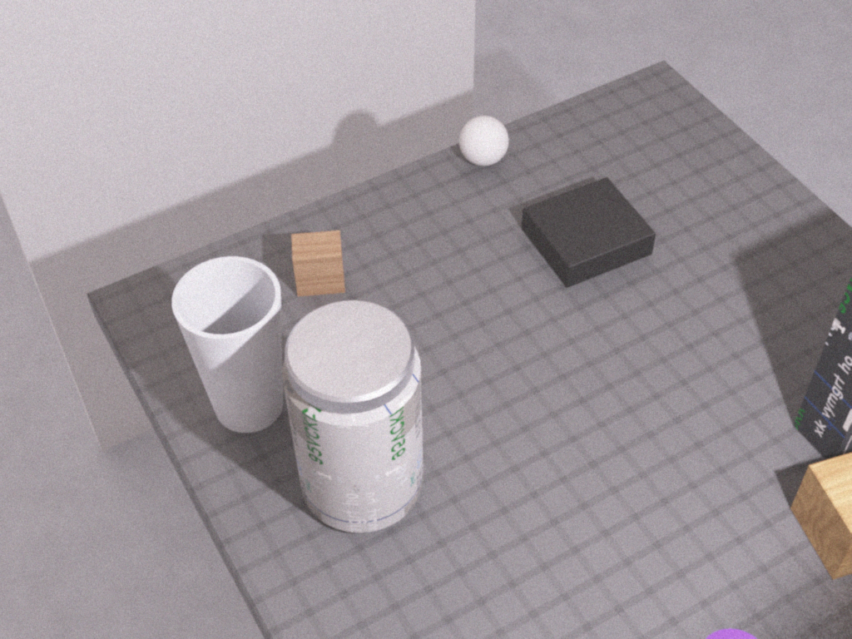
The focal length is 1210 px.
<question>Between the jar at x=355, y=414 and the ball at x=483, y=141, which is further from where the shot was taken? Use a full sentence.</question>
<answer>Given the ball at x=483, y=141 and the jar at x=355, y=414, the farther one from the lens is the ball.</answer>
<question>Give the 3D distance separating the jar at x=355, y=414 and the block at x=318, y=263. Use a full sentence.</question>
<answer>The segment joining the jar at x=355, y=414 and the block at x=318, y=263 has a length of 22.4 centimeters.</answer>
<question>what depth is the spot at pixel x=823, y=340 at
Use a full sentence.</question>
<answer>In this image, the depth of the spot at pixel x=823, y=340 is roughly 86.7 centimeters.</answer>
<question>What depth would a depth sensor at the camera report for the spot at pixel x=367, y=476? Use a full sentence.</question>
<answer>Along the camera's viewing axis, the spot at pixel x=367, y=476 is 71.5 centimeters out.</answer>
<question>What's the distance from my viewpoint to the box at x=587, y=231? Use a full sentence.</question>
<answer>Along the camera's viewing axis, the box at x=587, y=231 is 90.5 centimeters out.</answer>
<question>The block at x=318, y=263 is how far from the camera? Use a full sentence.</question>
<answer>Relative to the camera, the block at x=318, y=263 sits at a depth of 87.4 centimeters.</answer>
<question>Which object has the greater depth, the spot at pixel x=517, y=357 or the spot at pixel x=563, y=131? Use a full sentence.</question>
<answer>Of the pair the spot at pixel x=517, y=357 and the spot at pixel x=563, y=131, the one farther out is the spot at pixel x=563, y=131.</answer>
